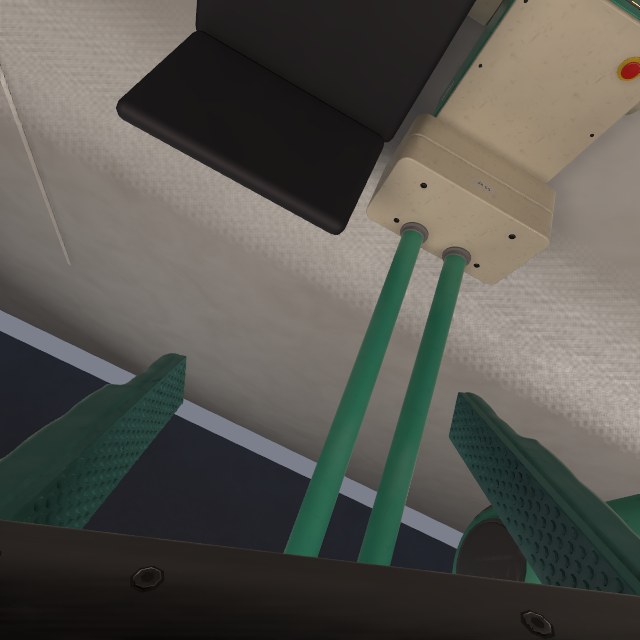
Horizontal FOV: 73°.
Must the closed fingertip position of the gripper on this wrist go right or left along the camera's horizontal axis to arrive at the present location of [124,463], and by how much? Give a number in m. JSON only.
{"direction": "left", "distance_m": 0.065}

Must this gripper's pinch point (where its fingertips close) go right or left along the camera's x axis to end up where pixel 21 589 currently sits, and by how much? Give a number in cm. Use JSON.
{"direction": "left", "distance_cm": 4.1}

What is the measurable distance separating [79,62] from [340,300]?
1.548 metres

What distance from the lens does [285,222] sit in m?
2.008

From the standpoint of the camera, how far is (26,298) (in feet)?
14.399

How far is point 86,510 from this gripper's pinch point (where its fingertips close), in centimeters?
10.9

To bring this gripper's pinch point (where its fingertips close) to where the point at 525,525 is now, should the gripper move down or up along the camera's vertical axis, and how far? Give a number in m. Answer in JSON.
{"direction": "down", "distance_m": 0.027}

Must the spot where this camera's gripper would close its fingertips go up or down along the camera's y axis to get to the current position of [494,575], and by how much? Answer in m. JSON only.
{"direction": "down", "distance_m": 0.169}

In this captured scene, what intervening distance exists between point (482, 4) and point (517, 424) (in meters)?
2.460

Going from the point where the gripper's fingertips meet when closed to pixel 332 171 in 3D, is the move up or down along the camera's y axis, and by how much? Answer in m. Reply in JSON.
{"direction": "up", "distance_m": 0.326}

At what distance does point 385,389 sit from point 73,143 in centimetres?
236.6

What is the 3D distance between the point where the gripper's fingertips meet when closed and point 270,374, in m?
3.492

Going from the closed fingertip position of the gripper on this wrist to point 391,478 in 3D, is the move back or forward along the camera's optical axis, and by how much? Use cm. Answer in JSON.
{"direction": "forward", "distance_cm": 66.5}

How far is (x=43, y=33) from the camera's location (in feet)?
5.360

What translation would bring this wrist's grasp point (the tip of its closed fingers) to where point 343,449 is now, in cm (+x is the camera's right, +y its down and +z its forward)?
(4.7, 22.1, 65.0)

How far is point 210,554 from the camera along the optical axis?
0.069m

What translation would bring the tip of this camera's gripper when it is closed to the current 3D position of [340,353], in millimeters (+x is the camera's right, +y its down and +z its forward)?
(137, 187, 2669)

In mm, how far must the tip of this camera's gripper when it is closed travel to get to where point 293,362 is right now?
3086

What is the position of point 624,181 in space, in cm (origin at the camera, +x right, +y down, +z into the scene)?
(92.2, -41.9, 130.0)

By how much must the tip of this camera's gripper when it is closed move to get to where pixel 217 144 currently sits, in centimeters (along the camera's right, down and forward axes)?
(-18.4, -35.2, 56.6)
